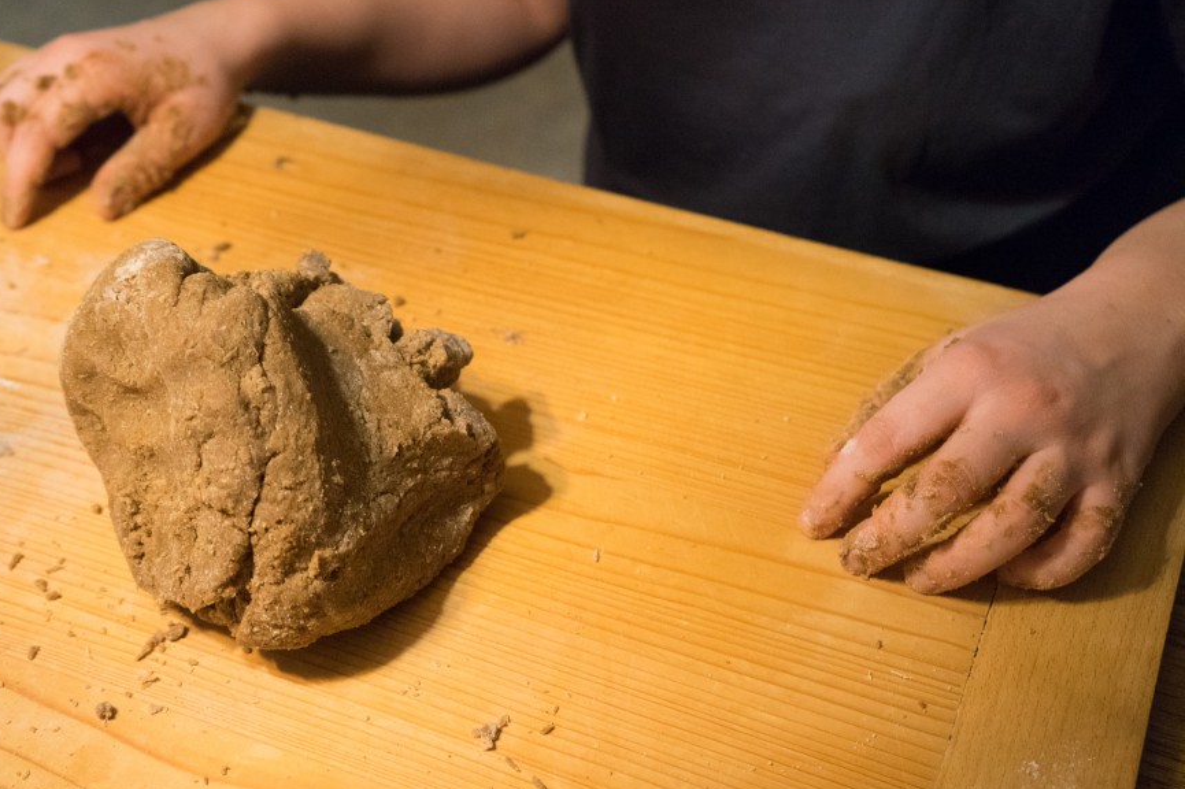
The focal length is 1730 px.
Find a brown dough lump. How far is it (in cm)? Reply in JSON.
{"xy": [274, 441], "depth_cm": 63.6}
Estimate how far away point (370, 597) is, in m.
0.663
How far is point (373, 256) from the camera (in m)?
0.813
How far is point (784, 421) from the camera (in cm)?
73.3
